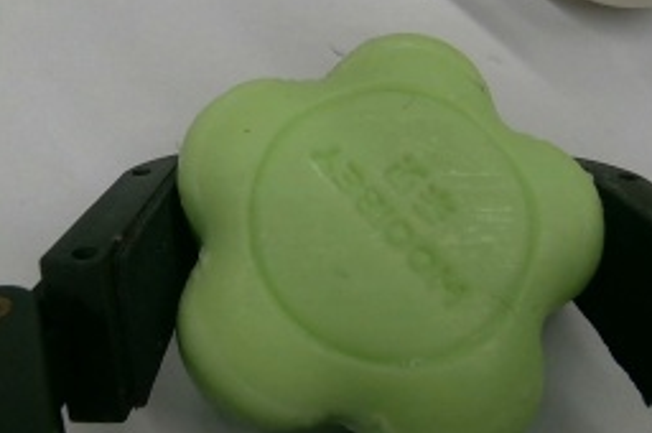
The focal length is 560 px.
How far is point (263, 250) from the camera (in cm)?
6.4
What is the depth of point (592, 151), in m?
0.12
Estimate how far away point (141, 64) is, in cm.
11.8
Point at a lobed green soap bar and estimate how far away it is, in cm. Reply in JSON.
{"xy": [398, 222], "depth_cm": 6.5}
